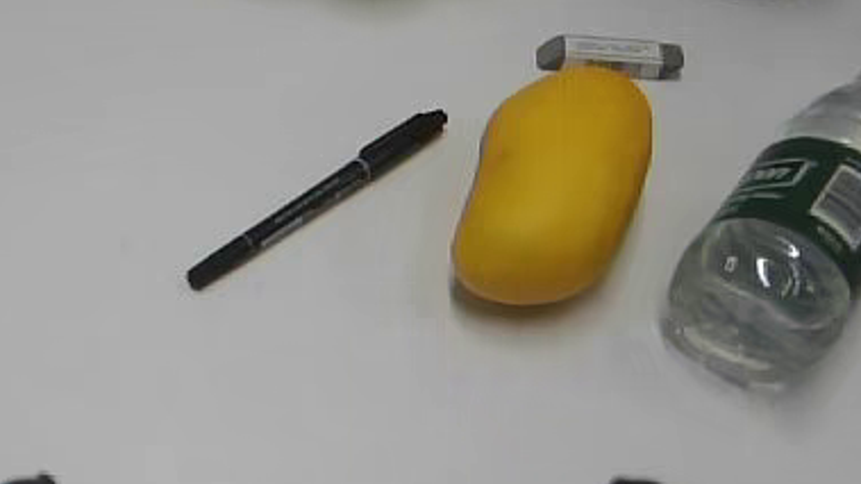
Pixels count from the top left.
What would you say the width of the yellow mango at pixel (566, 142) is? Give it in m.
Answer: 0.061
